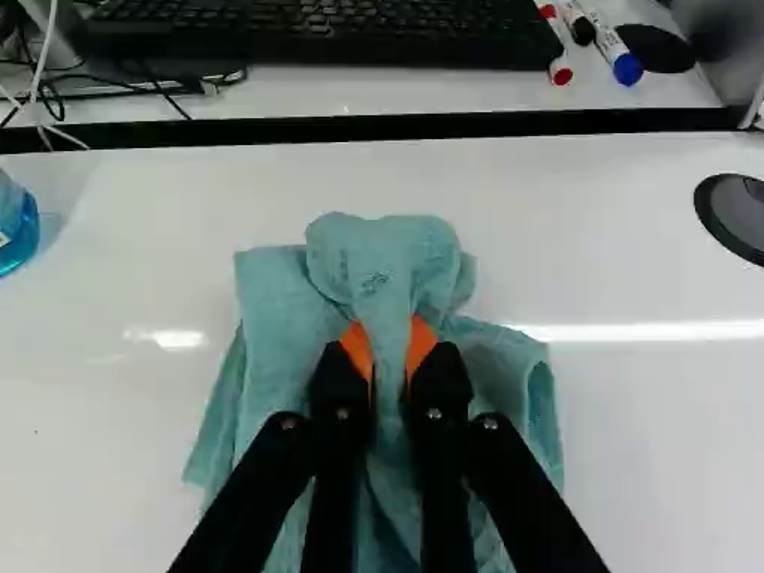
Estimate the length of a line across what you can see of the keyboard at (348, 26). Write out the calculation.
Physical size ≈ 42.4 cm
Opposite edges: (88, 19), (552, 32)
Size in pixels = √((552 - 88)² + (32 - 19)²) = 464 px
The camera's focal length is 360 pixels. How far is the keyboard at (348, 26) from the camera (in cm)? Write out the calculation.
Depth = focal length · physical size / size in pixels = 360 · 42.4 / 464 = 32.9 cm
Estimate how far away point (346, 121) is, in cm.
30.0
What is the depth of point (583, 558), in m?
0.09
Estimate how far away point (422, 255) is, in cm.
16.7
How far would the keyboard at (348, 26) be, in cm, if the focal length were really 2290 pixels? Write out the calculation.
Depth = focal length · physical size / size in pixels = 2290 · 42.4 / 464 = 209.3 cm
